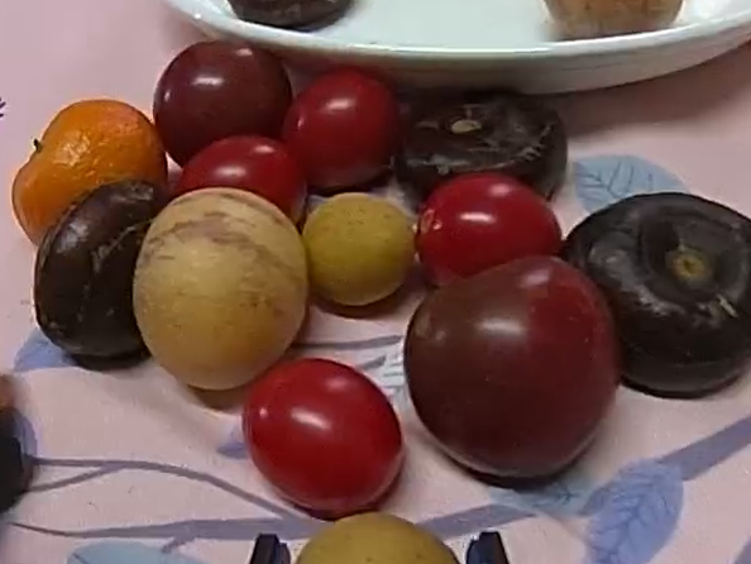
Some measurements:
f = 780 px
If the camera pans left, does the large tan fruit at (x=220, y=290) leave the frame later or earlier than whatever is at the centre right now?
later
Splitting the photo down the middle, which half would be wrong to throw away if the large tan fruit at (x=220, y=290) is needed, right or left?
left
